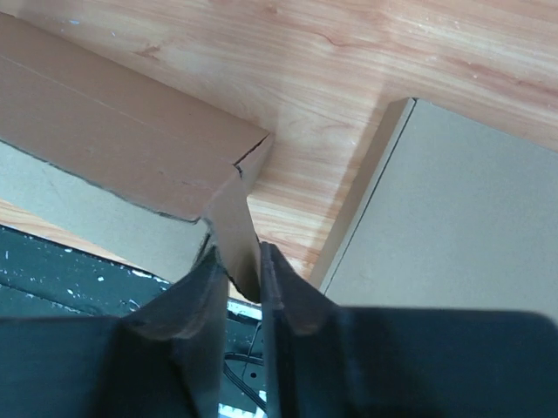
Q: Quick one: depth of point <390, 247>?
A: 28.4cm
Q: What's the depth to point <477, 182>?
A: 27.1cm
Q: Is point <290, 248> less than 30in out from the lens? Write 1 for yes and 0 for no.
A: 1
